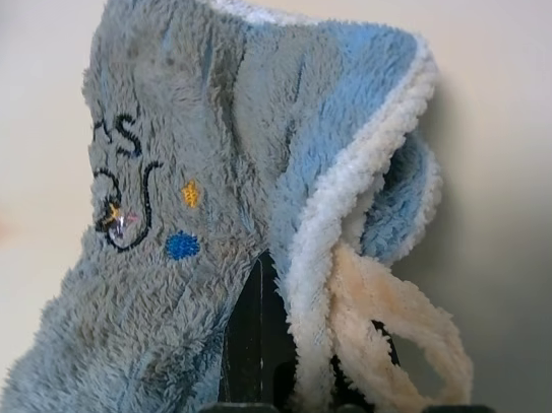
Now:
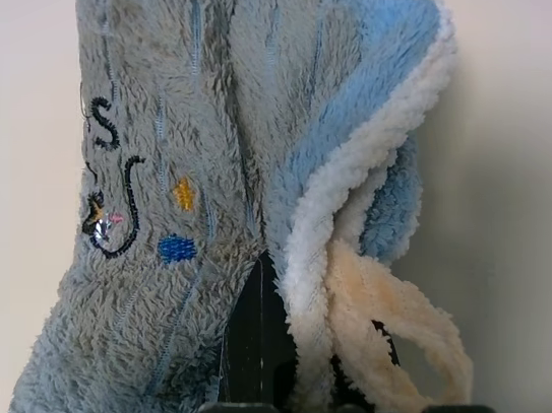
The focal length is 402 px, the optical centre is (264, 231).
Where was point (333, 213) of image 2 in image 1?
moved
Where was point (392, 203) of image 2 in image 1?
moved
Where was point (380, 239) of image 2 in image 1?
moved
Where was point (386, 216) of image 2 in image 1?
moved
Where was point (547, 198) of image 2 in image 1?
out of view
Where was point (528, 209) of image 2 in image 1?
out of view
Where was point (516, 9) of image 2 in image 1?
out of view
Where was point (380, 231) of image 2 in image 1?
moved
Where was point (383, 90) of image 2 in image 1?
moved
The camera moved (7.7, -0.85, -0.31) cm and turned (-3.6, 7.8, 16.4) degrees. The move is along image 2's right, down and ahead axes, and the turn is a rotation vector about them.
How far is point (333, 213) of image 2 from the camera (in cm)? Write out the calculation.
Same point in image 1: it moved, so can't triangulate
Depth by eye ≈ 9.5 cm
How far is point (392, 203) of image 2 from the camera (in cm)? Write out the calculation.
Same point in image 1: it moved, so can't triangulate
Depth by eye ≈ 10.4 cm
